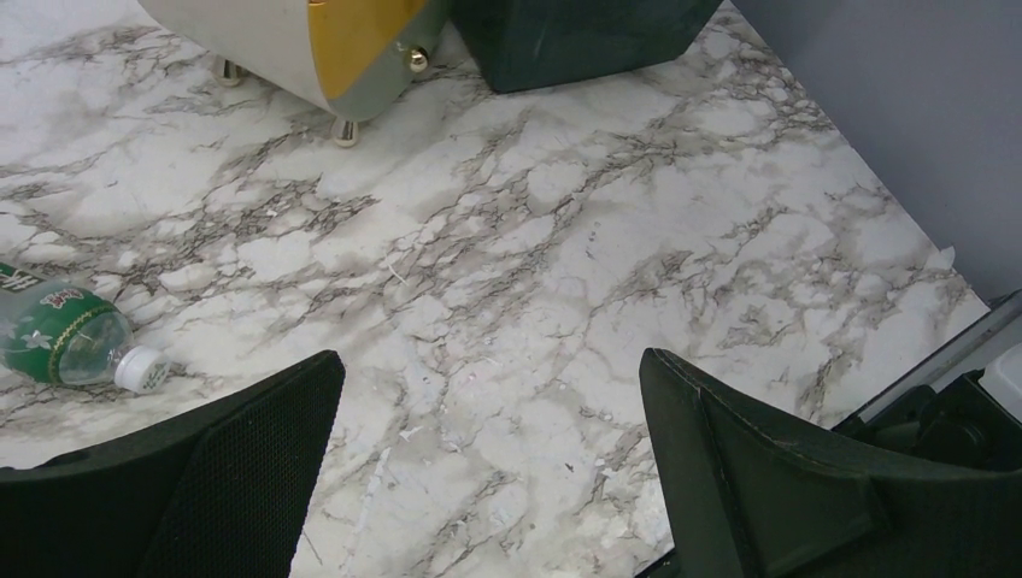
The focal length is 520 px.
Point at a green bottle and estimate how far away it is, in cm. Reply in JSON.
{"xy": [69, 346], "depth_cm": 32.6}
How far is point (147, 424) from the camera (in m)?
0.368
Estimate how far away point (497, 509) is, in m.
0.394
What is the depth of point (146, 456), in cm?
7.5
